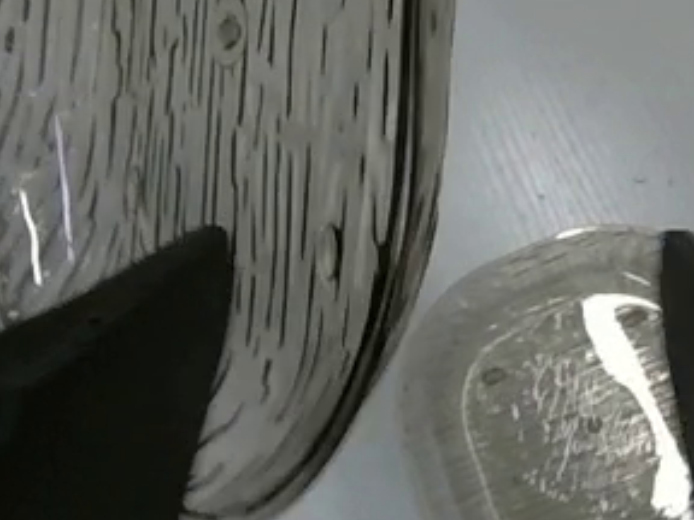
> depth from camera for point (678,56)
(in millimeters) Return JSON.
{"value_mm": 402}
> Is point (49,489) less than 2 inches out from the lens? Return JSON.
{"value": false}
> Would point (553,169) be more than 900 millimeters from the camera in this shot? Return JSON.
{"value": false}
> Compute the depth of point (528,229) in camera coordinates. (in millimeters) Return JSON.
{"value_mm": 402}
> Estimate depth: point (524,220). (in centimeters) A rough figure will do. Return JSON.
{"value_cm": 40}
